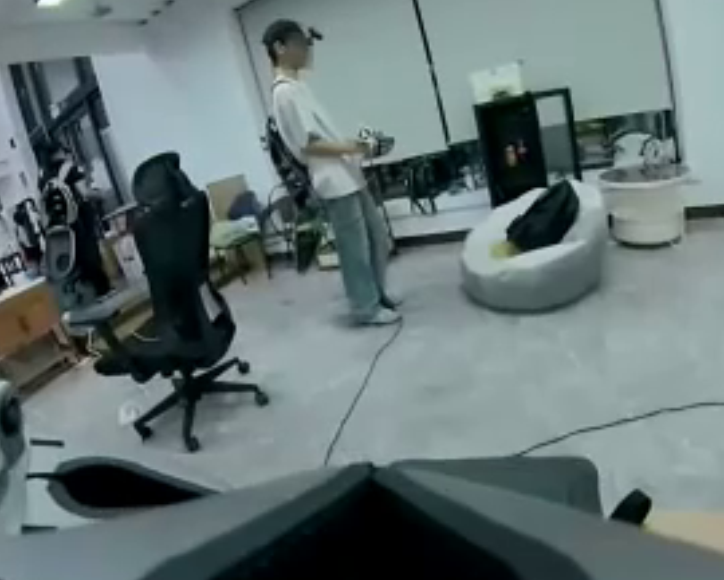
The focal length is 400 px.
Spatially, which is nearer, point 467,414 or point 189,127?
point 467,414

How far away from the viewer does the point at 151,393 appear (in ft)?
6.678

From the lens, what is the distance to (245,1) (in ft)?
9.645

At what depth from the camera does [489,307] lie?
6.477 feet

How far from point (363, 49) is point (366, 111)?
1.571ft

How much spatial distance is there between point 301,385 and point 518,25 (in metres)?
2.624

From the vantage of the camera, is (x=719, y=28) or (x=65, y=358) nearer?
(x=719, y=28)

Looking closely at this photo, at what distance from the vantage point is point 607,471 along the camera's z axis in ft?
3.103

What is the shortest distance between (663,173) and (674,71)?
66.4 cm

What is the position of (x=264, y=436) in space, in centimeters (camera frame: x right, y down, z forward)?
(-38.3, 57.0, 152.1)

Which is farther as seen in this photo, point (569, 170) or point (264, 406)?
point (569, 170)

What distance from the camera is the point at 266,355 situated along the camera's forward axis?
2157mm

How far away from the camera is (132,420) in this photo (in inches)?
71.49

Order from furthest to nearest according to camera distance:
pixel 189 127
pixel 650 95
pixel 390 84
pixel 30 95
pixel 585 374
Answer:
pixel 30 95 > pixel 189 127 > pixel 390 84 > pixel 650 95 > pixel 585 374

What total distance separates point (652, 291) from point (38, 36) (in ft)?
14.913

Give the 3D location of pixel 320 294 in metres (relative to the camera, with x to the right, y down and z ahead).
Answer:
(-0.290, 0.029, 2.798)

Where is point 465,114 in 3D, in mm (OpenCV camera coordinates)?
(744, -1282, 2735)

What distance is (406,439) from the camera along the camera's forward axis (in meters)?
1.315

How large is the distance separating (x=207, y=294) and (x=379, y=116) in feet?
6.939

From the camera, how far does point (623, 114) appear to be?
226.3 centimetres

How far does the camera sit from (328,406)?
1.595 meters

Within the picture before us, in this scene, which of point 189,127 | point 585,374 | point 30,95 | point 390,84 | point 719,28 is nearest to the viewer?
point 585,374

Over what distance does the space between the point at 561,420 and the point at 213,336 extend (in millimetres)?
1295
